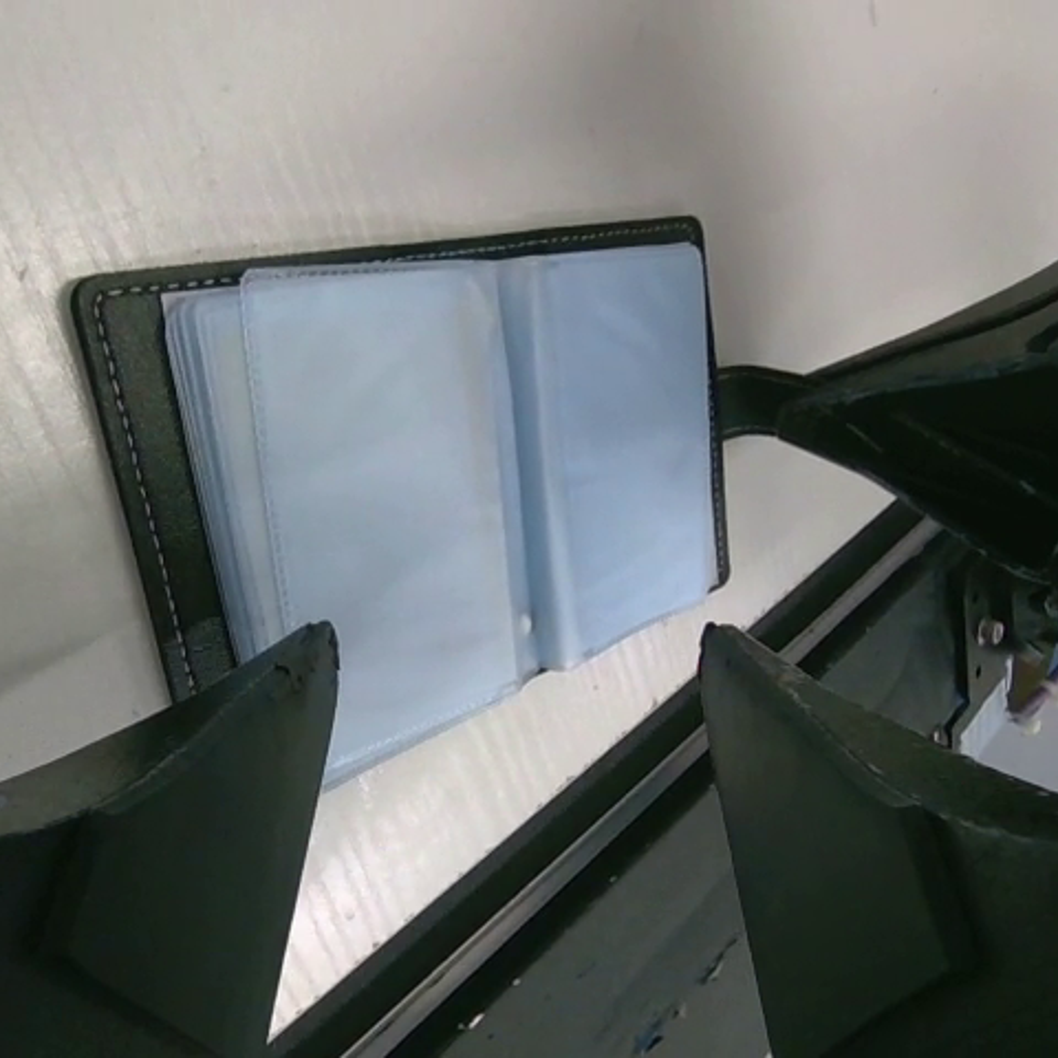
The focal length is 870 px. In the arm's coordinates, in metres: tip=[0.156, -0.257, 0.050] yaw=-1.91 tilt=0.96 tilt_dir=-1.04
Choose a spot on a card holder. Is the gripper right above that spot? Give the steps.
Card holder: pixel (404, 472)
Spot straight below the gripper: (388, 598)
Gap right in the picture ≈ 0.004 m
Gap up in the picture ≈ 0.026 m
Picture right, in the arm's axes = (cos(yaw), sin(yaw)) = (cos(-1.91), sin(-1.91)) = (-0.333, -0.943)
Picture up, in the arm's axes = (-sin(yaw), cos(yaw)) = (0.943, -0.333)
Move = gap right × picture right + gap up × picture up = 0.004 × (-0.333, -0.943) + 0.026 × (0.943, -0.333) = (0.023, -0.012) m
Target = tip + move = (0.156, -0.257) + (0.023, -0.012) = (0.179, -0.269) m
Distance to move = √(0.023² + (-0.012)²) = 0.026 m
Lined up (within 0.02 m)? 0.026 ≥ 0.02, so no
